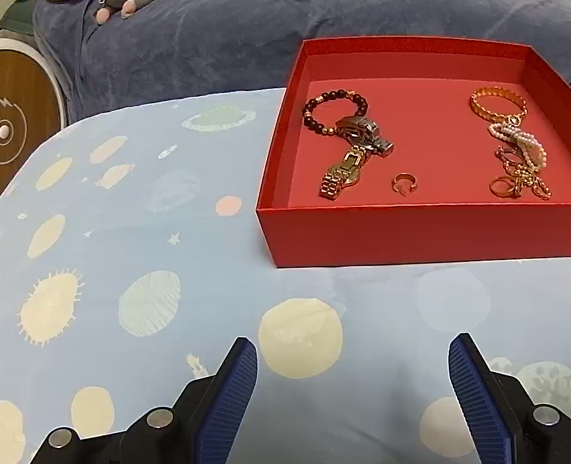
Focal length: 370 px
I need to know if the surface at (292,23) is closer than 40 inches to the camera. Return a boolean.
true
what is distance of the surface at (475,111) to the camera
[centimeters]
29.1
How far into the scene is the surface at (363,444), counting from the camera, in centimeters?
14.6
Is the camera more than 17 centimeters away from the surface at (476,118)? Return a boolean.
true
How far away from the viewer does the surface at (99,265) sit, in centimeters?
25.2
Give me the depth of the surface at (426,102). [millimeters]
310
